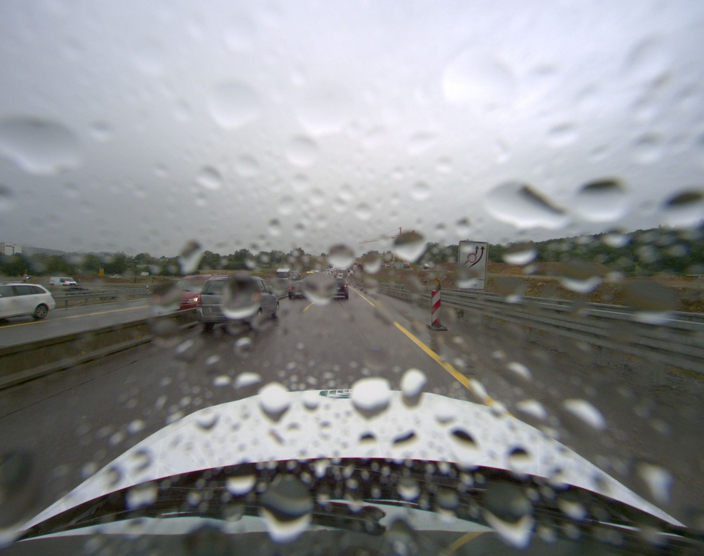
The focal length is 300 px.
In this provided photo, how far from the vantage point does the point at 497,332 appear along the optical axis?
8.68 metres

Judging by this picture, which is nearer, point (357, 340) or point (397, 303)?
point (357, 340)

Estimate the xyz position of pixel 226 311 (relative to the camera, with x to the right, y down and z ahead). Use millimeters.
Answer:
(-3356, 898, 7782)

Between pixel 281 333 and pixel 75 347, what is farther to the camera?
pixel 281 333

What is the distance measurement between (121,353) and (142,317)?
35.9 inches

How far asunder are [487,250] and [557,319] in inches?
260

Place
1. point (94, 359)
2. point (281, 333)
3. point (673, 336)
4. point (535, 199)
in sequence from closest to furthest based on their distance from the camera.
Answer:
1. point (673, 336)
2. point (94, 359)
3. point (281, 333)
4. point (535, 199)

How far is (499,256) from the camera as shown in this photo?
12374 millimetres

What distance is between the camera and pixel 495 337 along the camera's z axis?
26.0ft

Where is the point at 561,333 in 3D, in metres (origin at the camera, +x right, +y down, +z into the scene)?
(4.28, 1.13, 6.32)

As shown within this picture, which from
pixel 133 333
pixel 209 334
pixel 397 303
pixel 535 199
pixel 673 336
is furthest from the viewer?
pixel 535 199

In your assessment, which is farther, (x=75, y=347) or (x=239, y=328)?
(x=239, y=328)

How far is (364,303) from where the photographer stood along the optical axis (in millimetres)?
33192

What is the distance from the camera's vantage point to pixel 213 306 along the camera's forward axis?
777cm

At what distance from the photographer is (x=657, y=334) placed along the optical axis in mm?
4410

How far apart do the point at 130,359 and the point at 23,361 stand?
2.45 metres

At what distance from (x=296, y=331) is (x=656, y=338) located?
7.24 m

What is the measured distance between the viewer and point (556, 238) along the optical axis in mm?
11513

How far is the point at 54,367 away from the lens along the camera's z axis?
472 cm

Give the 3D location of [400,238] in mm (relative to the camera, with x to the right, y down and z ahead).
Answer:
(1506, -1228, 9533)

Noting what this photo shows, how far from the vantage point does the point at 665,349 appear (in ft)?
14.3

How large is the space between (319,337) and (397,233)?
4058 mm

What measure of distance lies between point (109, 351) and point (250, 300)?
127 inches
